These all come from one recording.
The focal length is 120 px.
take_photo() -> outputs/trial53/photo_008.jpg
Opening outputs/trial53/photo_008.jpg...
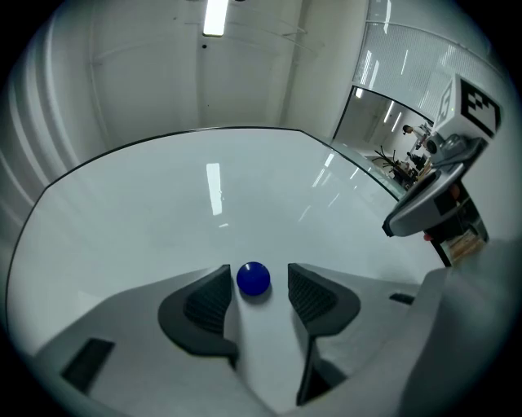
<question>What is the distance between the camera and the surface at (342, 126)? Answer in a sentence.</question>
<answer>The z-distance from the camera to the surface at (342, 126) is 1.515 m.</answer>
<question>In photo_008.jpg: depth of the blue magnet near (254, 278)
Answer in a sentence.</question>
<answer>The camera depth at the blue magnet near (254, 278) is 0.091 m.</answer>
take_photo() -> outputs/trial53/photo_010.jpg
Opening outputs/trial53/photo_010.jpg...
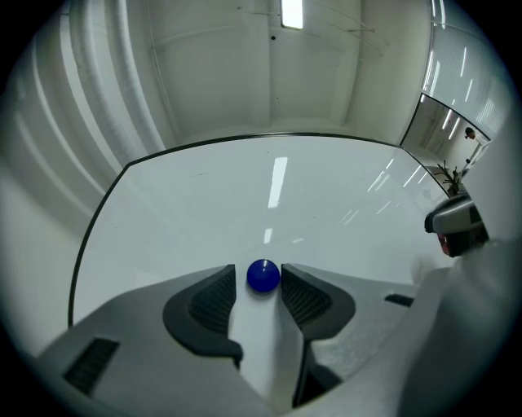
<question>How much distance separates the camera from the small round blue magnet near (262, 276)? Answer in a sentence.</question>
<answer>The small round blue magnet near (262, 276) lies at roughly 0.094 m from the camera.</answer>
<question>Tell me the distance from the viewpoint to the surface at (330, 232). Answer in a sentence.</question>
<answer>The camera depth at the surface at (330, 232) is 0.138 m.</answer>
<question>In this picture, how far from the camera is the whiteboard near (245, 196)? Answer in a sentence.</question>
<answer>In this image, the depth of the whiteboard near (245, 196) is roughly 0.174 m.</answer>
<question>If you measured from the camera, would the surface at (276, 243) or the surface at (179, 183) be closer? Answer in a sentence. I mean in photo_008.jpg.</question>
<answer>Comparing the surface at (276, 243) and the surface at (179, 183), the smaller distance from the camera belongs to the surface at (276, 243).</answer>
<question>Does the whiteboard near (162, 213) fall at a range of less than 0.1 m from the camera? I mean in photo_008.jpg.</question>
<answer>no</answer>
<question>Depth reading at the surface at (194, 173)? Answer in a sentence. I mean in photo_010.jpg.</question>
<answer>From the lens, the surface at (194, 173) is about 0.211 m away.</answer>
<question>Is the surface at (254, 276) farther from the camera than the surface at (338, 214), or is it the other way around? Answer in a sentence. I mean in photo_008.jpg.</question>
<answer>From the camera's viewpoint, the farther of the surface at (254, 276) and the surface at (338, 214) is the surface at (338, 214).</answer>
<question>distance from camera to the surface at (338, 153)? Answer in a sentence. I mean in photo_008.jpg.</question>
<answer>The distance from the camera to the surface at (338, 153) is 0.409 m.</answer>
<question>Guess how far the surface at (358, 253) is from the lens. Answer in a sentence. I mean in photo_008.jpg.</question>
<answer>The estimated depth of the surface at (358, 253) from the camera is 0.132 m.</answer>
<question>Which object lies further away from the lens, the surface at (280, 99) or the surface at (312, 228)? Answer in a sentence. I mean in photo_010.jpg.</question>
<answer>Comparing how far the surface at (280, 99) and the surface at (312, 228) are from the camera, the farther is the surface at (280, 99).</answer>
